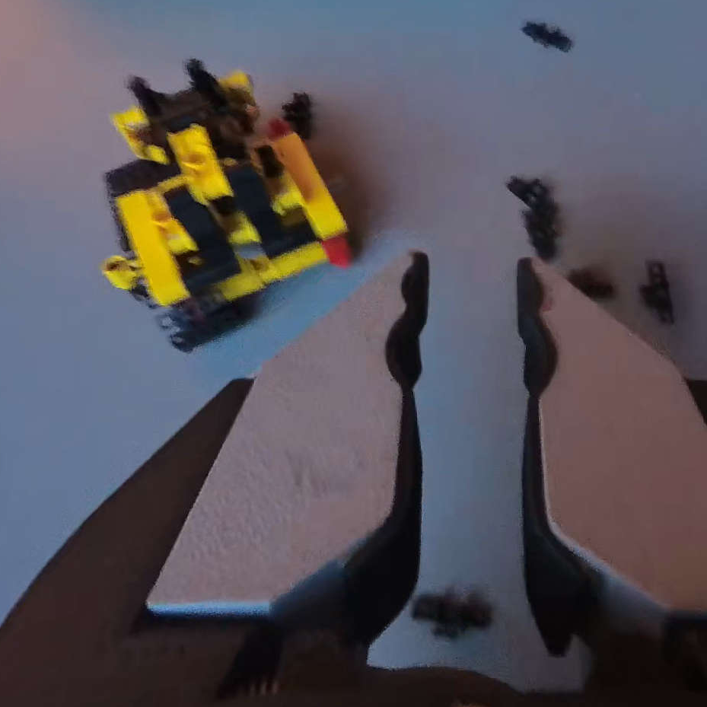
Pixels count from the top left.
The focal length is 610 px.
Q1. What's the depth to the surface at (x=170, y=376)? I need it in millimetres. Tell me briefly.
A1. The distance from the camera to the surface at (x=170, y=376) is 220 mm.

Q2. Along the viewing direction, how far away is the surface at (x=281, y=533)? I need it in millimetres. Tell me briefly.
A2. The estimated depth of the surface at (x=281, y=533) from the camera is 76 mm.

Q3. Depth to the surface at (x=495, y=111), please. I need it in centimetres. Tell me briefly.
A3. From the lens, the surface at (x=495, y=111) is about 22.6 cm away.

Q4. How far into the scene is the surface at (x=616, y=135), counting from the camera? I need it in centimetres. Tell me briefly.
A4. From the viewpoint of this photo, the surface at (x=616, y=135) is 21.0 cm away.

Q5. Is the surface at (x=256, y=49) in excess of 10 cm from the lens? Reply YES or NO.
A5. YES

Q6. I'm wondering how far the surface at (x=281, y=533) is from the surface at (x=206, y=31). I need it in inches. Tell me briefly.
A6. distance from the surface at (x=206, y=31) to the surface at (x=281, y=533) is roughly 10.2 in

